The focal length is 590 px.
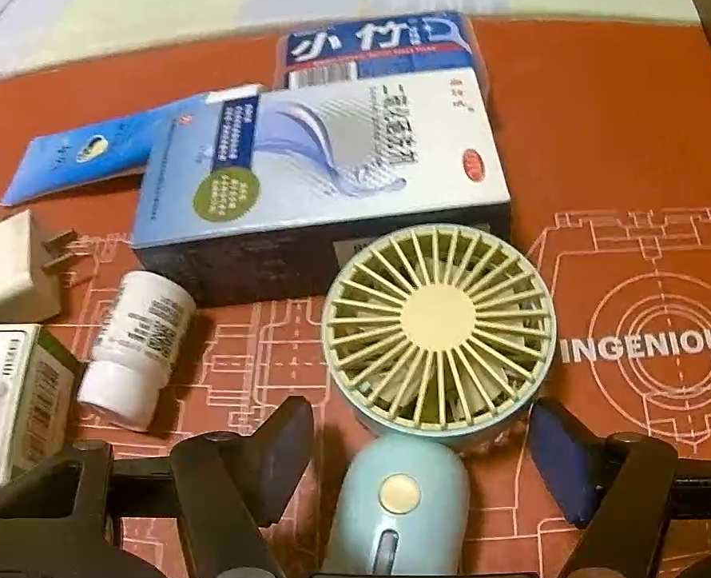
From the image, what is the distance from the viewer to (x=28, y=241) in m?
0.205

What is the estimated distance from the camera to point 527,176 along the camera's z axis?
22.0 centimetres

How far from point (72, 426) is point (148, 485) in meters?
0.123

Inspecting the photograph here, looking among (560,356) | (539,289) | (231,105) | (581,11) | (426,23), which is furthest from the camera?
(581,11)

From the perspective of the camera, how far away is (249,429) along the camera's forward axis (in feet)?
0.601

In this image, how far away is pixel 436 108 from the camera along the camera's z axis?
19.2 cm

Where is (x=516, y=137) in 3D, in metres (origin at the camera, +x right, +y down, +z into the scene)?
(0.065, -0.061, 0.232)

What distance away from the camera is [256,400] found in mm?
188

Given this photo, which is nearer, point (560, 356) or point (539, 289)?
point (539, 289)

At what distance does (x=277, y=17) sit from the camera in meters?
0.297

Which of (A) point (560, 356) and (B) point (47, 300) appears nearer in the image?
(A) point (560, 356)

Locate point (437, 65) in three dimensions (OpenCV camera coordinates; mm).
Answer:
(30, -85, 217)

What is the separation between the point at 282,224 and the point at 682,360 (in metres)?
0.134

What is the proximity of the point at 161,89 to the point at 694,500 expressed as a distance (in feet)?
0.935

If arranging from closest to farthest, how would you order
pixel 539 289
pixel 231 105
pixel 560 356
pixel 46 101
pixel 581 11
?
1. pixel 539 289
2. pixel 560 356
3. pixel 231 105
4. pixel 581 11
5. pixel 46 101

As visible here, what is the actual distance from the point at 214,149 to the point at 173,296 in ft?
0.165

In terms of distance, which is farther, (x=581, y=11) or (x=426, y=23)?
(x=581, y=11)

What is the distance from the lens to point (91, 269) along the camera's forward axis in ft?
0.744

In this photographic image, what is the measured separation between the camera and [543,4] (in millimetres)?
278

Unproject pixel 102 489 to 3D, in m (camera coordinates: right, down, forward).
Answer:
(-0.036, 0.028, 0.077)

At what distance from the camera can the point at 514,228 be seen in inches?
8.24

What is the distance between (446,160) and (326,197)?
3.8cm
